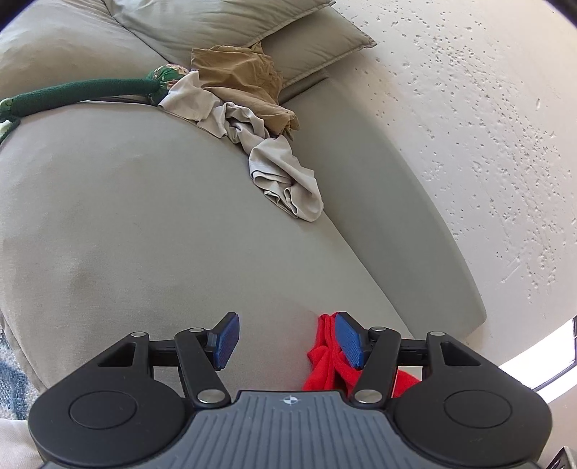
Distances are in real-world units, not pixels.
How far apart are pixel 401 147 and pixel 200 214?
0.683 meters

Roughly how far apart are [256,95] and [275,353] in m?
0.502

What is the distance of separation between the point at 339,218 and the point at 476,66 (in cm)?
69.1

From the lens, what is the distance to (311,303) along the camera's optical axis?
351 mm

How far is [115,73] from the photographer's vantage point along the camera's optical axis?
246 mm

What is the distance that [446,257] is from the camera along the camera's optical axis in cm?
65.7

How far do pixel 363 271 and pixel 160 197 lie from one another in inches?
19.09

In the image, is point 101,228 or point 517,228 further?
point 517,228

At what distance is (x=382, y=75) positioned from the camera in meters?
0.660

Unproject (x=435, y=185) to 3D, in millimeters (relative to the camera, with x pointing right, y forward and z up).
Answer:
(439, 717, 208)

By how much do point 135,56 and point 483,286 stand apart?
44.18 inches

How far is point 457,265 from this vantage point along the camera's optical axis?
0.658 metres

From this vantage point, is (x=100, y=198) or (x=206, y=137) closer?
(x=100, y=198)

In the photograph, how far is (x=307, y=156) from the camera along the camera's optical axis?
0.652 metres

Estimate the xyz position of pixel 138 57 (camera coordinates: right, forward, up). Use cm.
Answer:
(-26.9, 31.6, 34.4)

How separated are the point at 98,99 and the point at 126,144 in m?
0.105

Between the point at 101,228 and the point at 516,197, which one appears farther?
the point at 516,197

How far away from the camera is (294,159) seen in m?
0.484

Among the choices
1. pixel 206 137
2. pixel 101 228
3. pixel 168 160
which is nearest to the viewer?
pixel 101 228

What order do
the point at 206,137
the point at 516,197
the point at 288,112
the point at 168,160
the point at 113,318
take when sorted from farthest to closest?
the point at 516,197
the point at 288,112
the point at 206,137
the point at 168,160
the point at 113,318

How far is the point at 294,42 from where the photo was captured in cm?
52.8

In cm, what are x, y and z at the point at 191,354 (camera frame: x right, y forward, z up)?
(-3.3, 8.0, -3.3)

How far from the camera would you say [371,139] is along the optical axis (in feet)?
2.116
